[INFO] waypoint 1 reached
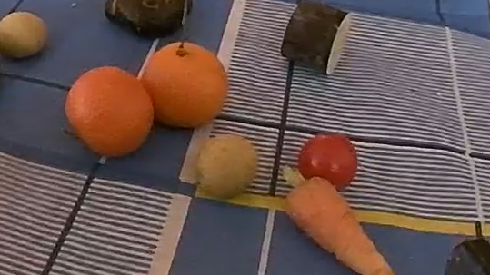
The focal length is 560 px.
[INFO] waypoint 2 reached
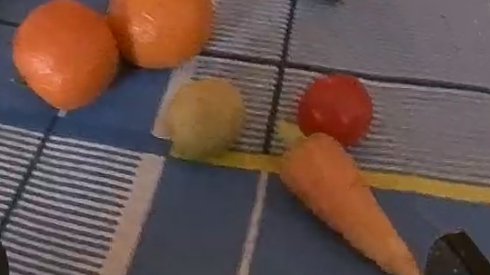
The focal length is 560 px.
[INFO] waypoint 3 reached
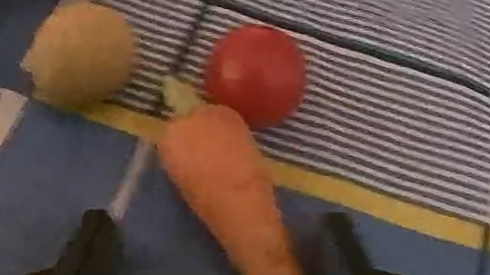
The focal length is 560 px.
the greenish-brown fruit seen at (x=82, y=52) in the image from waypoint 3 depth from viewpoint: 131mm
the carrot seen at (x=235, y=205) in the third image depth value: 118mm
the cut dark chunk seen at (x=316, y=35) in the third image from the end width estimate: 32mm
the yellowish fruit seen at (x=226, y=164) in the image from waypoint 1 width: 26mm
